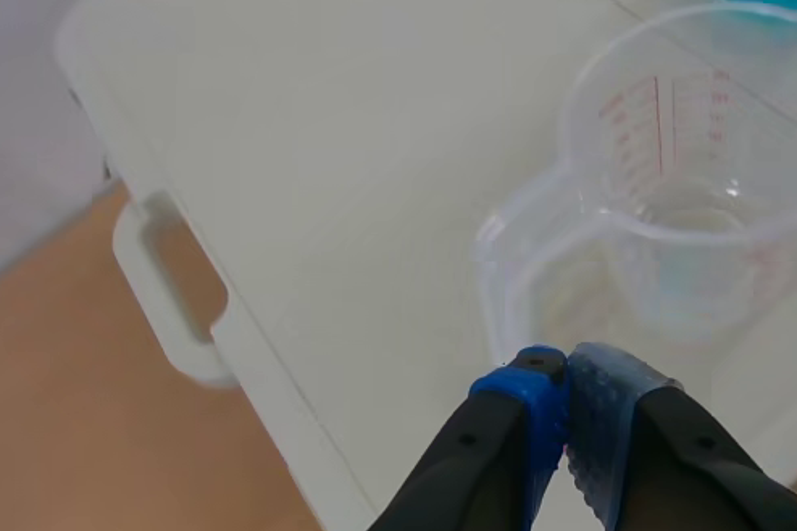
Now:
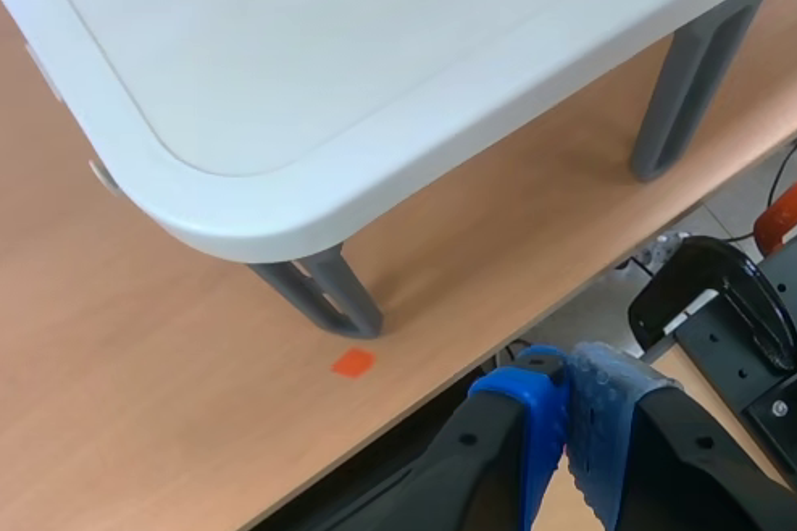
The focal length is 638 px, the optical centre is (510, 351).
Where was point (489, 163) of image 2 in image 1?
hidden
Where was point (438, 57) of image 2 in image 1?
hidden
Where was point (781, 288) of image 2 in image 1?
out of view
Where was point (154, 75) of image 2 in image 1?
hidden
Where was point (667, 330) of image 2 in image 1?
out of view
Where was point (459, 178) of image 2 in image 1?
hidden
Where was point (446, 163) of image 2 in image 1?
out of view
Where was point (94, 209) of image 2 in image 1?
[295, 513]
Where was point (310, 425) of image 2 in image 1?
out of view
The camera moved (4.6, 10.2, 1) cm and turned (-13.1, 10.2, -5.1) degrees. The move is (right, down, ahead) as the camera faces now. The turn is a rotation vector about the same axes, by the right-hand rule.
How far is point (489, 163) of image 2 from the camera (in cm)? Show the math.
In image 1: hidden, so can't triangulate
Depth by eye ≈ 47.2 cm
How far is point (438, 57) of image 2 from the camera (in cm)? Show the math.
In image 1: hidden, so can't triangulate
Depth by eye ≈ 23.9 cm
